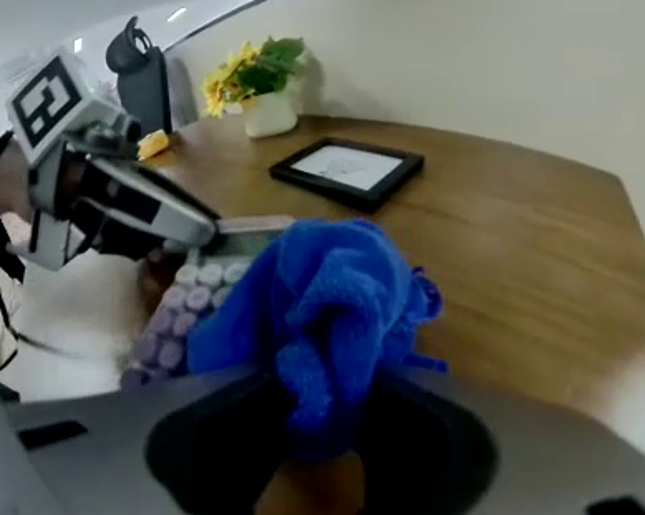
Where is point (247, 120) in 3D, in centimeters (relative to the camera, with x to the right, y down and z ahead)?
(-14.3, -25.8, 42.1)

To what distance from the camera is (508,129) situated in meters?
0.282

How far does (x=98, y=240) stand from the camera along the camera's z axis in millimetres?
179

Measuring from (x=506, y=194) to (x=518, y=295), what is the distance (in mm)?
128

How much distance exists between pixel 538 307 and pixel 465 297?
0.168 feet

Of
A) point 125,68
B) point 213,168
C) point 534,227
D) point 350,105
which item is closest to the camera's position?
point 534,227

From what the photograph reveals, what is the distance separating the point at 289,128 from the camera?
0.436 m

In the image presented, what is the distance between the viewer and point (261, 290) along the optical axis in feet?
0.329

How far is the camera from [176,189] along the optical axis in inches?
7.92

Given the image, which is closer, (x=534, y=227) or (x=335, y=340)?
(x=335, y=340)

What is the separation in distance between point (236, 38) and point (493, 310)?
0.738 metres

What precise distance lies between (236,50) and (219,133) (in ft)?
0.773

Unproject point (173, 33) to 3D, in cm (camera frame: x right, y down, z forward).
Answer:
(-57.8, -83.2, 65.2)

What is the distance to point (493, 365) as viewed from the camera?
118 millimetres

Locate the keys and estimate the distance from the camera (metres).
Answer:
(179, 298), 0.150 metres

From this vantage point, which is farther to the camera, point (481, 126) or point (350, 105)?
point (350, 105)

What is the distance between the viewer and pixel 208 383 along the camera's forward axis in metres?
0.071

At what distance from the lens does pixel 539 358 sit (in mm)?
112

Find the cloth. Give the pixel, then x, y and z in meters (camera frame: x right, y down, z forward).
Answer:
(317, 292), at (-0.002, 0.012, 0.082)
